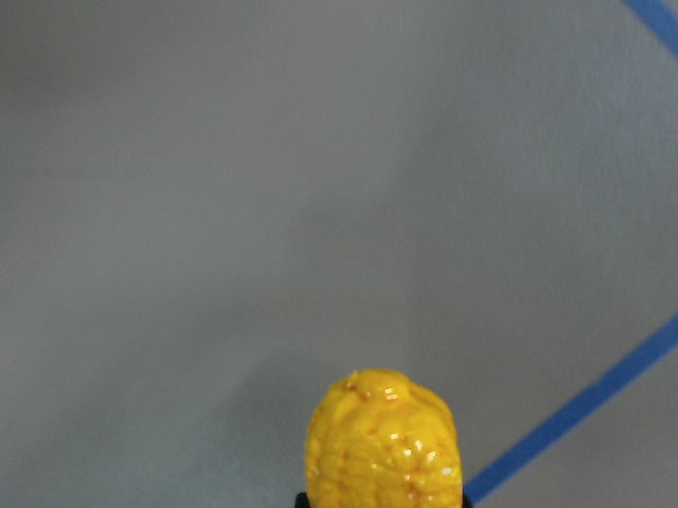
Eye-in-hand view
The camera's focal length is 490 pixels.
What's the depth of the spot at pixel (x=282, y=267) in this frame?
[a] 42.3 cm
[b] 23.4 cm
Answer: b
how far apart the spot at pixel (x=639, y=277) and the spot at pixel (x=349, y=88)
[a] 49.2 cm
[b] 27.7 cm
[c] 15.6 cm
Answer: c
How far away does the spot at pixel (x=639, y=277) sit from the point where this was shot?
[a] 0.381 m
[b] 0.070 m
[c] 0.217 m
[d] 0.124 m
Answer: c
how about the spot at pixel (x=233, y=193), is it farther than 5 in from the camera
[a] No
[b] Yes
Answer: b
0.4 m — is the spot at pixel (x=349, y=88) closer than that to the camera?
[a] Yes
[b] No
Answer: a
